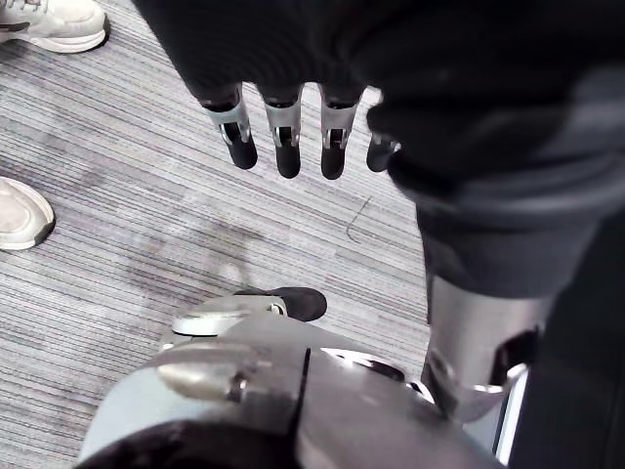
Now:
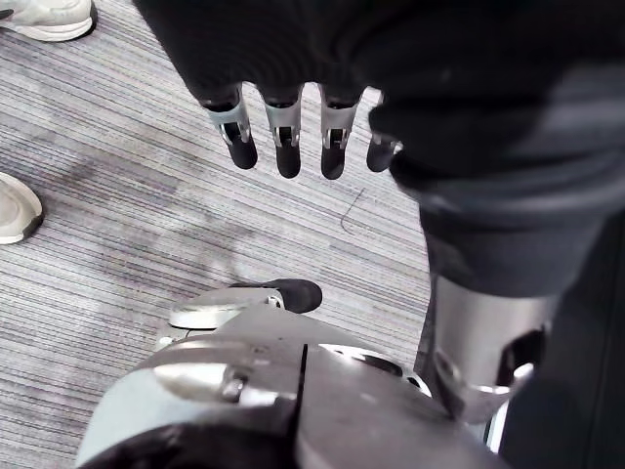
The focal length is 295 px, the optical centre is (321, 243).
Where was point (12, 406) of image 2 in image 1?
[20, 409]
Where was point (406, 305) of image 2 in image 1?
[413, 315]
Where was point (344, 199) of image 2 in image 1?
[350, 207]
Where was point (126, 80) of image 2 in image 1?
[137, 90]
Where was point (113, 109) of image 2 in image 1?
[124, 119]
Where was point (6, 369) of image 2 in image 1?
[15, 372]
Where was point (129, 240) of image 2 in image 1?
[136, 247]
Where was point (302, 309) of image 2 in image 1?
[306, 317]
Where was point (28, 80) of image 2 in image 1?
[43, 91]
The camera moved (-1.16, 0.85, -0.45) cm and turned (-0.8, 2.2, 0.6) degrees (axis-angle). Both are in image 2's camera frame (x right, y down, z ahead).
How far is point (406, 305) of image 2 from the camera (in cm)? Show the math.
Match in image 1: (413, 315)
Lens distortion: small
With the camera's turn undone = (413, 315) rotated by (0.8, -2.2, -0.6) degrees = (401, 309)
Parallax in x = 401 - 406 = -5 px, too small to triangulate
Depth by eye ~ 63.8 cm
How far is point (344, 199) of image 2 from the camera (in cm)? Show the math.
Match in image 1: (350, 207)
Lens distortion: small
With the camera's turn undone = (350, 207) rotated by (0.8, -2.2, -0.6) degrees = (338, 203)
Parallax in x = 338 - 344 = -6 px, too small to triangulate
Depth by eye ~ 63.4 cm
